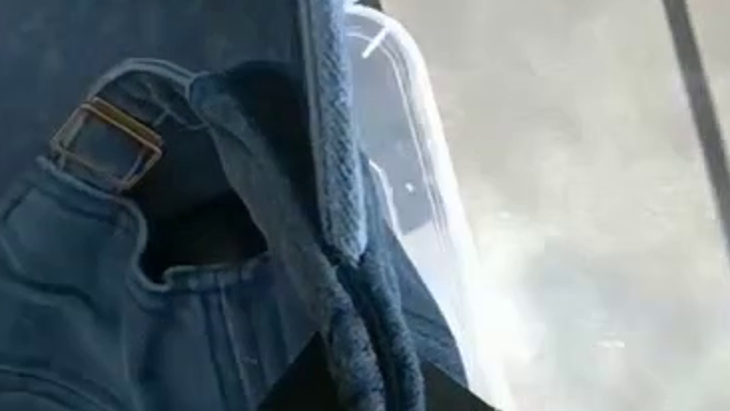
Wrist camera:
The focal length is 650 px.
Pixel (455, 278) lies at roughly 1.0 ft from the camera.
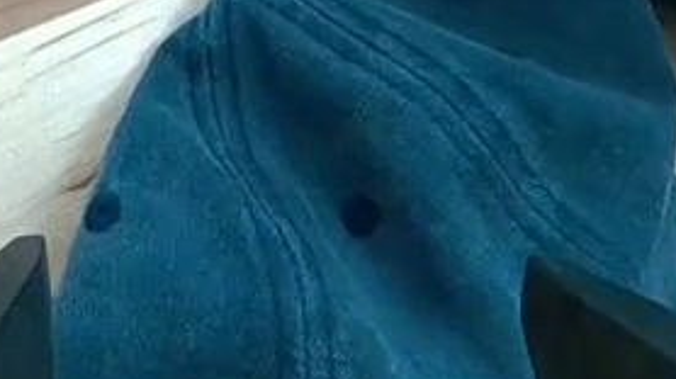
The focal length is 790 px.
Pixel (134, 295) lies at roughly 0.5 ft from the camera.
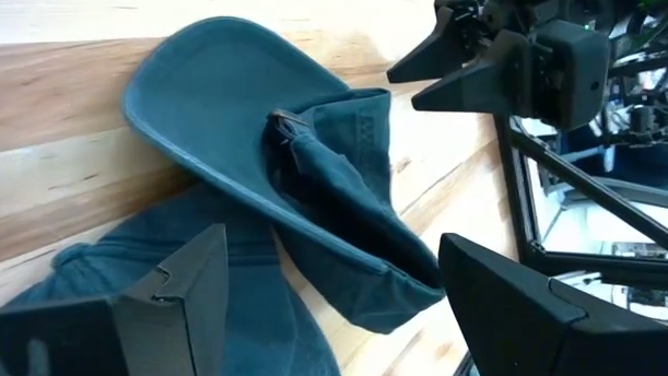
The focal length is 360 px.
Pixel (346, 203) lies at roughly 0.6 ft from the camera.
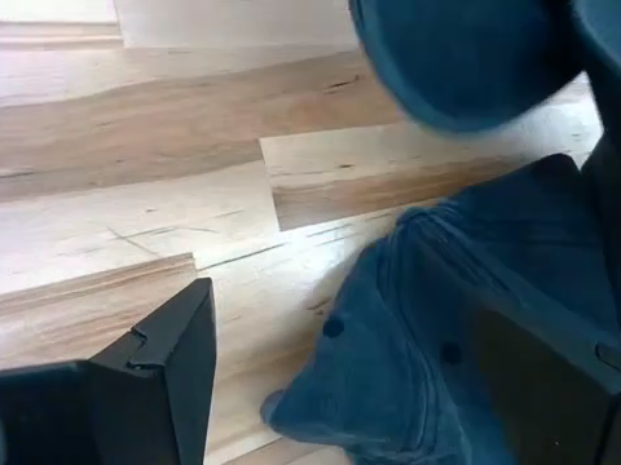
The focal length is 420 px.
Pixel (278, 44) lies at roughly 0.7 ft from the camera.
